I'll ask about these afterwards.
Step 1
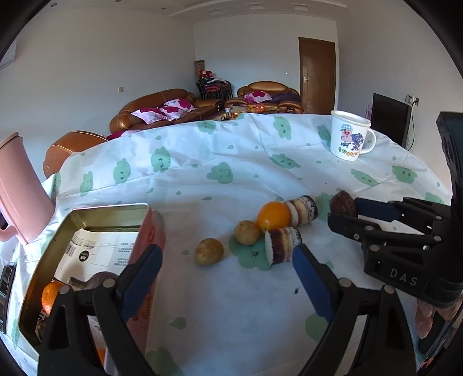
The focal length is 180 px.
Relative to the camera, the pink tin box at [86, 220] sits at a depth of 20 centimeters.
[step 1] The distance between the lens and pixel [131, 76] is 211 centimeters.
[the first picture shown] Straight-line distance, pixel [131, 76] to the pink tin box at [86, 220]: 312 centimeters.
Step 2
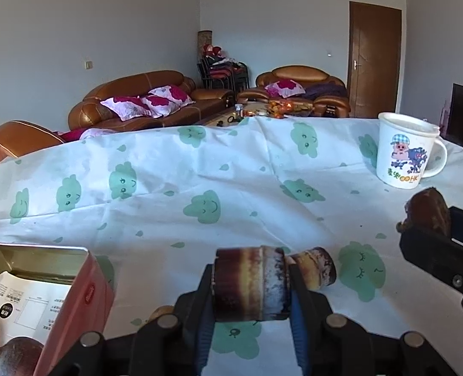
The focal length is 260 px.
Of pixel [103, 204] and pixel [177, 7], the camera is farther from pixel [177, 7].
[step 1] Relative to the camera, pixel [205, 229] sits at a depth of 20 centimeters.
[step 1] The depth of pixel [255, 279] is 15 centimeters.
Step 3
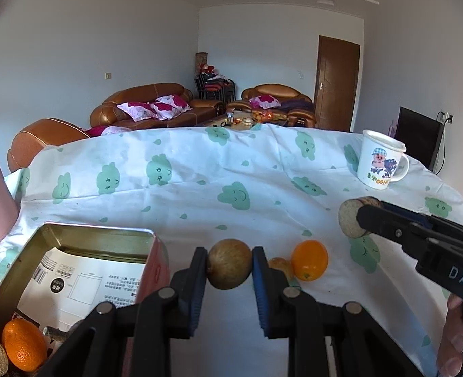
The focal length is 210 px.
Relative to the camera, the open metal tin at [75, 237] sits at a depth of 17 centimeters.
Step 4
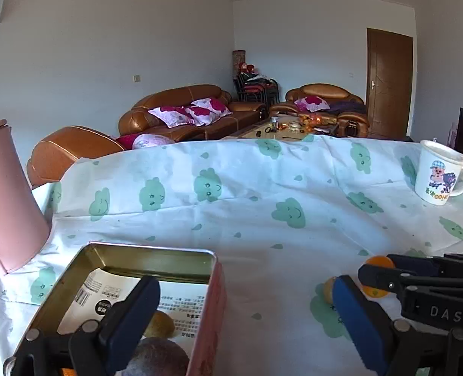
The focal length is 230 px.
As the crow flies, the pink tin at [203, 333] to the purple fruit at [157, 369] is 4 centimeters.
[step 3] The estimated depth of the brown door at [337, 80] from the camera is 346 centimeters.
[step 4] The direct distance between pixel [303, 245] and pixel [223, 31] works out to 470 centimeters.
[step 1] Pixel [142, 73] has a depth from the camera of 231 centimeters.
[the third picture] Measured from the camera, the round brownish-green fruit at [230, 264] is 10 centimeters away.
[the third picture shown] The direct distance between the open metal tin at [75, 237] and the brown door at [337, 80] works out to 464 centimeters.
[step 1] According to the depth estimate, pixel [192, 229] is 21 centimeters from the camera.
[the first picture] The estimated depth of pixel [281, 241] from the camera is 15 centimeters.
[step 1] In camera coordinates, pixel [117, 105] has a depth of 209 centimeters.
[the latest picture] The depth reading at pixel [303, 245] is 24 centimeters.
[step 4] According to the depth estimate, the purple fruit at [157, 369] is 10 centimeters from the camera.
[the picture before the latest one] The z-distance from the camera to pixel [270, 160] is 37 centimeters.
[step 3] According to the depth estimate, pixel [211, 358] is 11 centimeters from the camera.
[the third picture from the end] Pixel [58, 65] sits 199 centimeters from the camera.
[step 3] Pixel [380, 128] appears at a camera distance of 267 centimeters.
